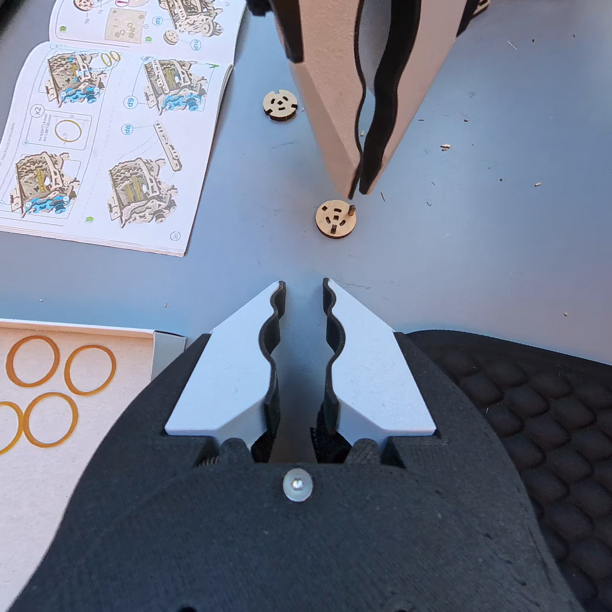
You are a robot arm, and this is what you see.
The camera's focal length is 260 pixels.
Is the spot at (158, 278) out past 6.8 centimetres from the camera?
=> yep
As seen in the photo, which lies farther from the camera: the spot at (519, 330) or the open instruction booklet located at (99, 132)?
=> the open instruction booklet located at (99, 132)
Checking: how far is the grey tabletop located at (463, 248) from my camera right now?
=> Estimated at 16.2 centimetres.
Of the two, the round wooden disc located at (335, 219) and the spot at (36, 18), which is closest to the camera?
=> That would be the round wooden disc located at (335, 219).
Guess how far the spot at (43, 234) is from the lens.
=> About 16.2 centimetres from the camera.
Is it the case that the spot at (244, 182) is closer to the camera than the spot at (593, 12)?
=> yep
